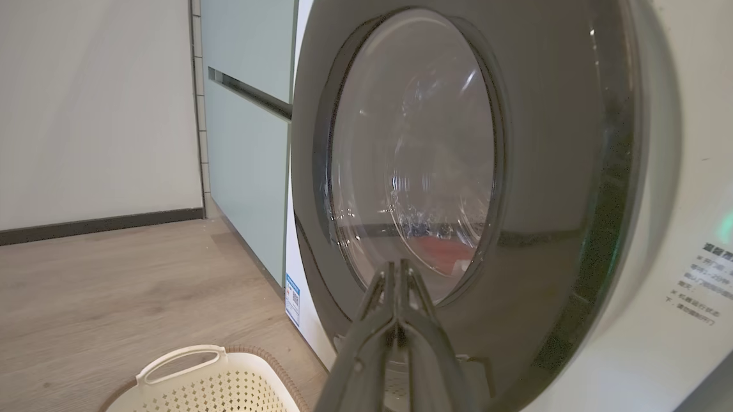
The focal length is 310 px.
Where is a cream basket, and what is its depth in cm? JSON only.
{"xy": [223, 405], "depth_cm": 52.2}
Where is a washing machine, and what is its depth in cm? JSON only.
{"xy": [648, 253], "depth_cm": 22.4}
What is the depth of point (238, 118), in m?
0.766
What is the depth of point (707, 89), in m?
0.179
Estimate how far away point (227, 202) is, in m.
0.959
